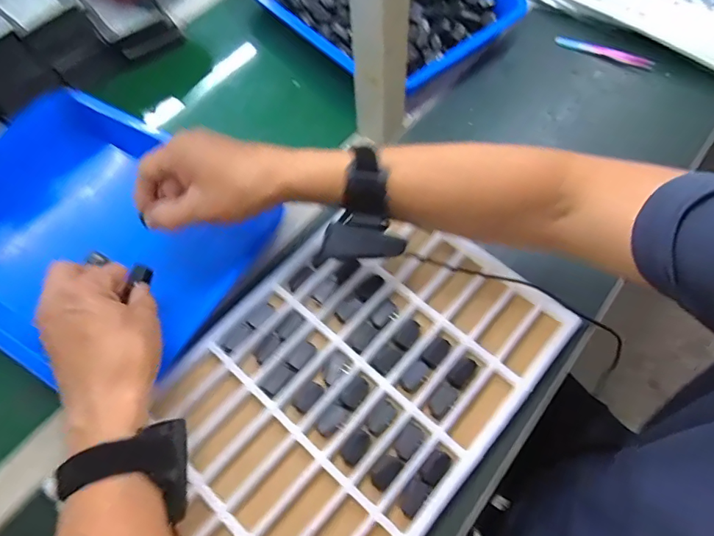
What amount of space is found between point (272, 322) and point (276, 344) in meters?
0.024

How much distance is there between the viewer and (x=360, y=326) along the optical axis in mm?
442

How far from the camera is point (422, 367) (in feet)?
1.383

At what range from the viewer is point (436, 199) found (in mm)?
383

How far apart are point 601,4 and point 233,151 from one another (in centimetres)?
58.7

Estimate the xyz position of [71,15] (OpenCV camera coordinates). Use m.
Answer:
(-0.363, -0.322, 0.604)

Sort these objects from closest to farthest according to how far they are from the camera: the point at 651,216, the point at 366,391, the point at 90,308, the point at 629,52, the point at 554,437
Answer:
the point at 651,216 → the point at 90,308 → the point at 366,391 → the point at 554,437 → the point at 629,52

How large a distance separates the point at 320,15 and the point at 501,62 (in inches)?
10.23

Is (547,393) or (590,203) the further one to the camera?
(547,393)

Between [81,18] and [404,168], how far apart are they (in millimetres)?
517

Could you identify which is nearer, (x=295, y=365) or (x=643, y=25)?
(x=295, y=365)

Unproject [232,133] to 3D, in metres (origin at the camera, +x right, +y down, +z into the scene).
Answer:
(-0.171, -0.185, 0.649)

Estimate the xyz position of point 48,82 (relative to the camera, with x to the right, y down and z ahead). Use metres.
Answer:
(-0.402, -0.242, 0.620)

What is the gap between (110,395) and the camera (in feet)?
1.007

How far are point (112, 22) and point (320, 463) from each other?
0.610 meters

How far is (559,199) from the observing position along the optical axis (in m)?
0.347

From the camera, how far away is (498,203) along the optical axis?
36.8 centimetres

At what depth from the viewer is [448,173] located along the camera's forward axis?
364 mm

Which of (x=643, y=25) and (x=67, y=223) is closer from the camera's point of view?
(x=67, y=223)

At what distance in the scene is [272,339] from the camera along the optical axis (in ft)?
1.457

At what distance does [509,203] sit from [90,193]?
0.495 m

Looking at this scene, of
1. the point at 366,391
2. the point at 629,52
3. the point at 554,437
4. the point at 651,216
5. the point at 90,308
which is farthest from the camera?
the point at 629,52

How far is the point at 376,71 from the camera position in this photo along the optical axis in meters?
0.485
